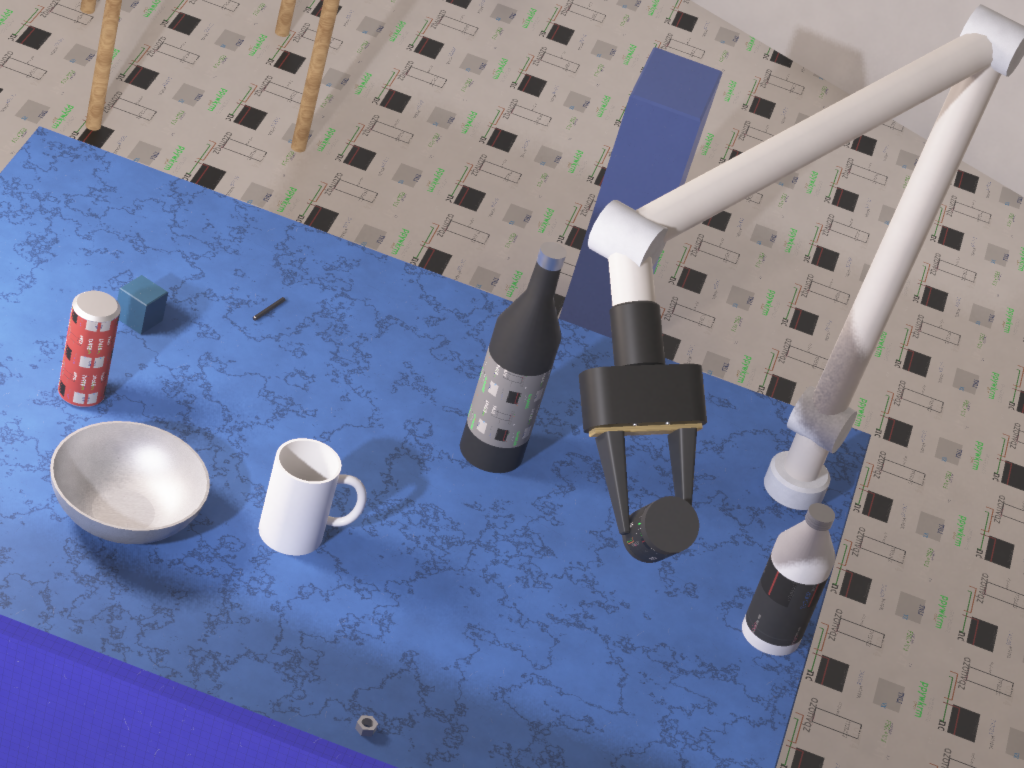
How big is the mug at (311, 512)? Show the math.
Actual span ≈ 12.2 cm
Edges: (302, 554), (328, 446)
Span in the image = √((328 − 302)² + (554 − 446)²) = 111 px
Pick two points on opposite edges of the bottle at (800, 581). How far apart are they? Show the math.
Actual span ≈ 6.7 cm
Edges: (765, 566), (822, 590)
Span in the image = √((822 − 765)² + (590 − 566)²) = 62 px
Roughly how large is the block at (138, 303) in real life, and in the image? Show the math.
Actual span ≈ 6.3 cm
Edges: (119, 290), (162, 319)
Span in the image = √((162 − 119)² + (319 − 290)²) = 52 px
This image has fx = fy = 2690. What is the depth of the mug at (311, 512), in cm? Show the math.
Depth = focal length × actual span / span in the image = 2690 × 12.2 / 111 = 295.7 cm
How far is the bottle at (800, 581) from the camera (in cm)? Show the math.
Depth = focal length × actual span / span in the image = 2690 × 6.7 / 62 = 290.7 cm
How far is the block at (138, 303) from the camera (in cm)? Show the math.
Depth = focal length × actual span / span in the image = 2690 × 6.3 / 52 = 325.9 cm
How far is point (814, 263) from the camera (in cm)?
509.8
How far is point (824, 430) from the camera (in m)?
3.116
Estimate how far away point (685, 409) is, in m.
2.678
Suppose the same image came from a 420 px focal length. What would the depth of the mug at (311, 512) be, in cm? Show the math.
Depth = focal length × actual span / span in the image = 420 × 12.2 / 111 = 46.2 cm
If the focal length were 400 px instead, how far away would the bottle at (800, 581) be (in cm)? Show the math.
Depth = focal length × actual span / span in the image = 400 × 6.7 / 62 = 43.2 cm
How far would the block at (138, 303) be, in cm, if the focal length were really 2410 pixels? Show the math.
Depth = focal length × actual span / span in the image = 2410 × 6.3 / 52 = 292.0 cm
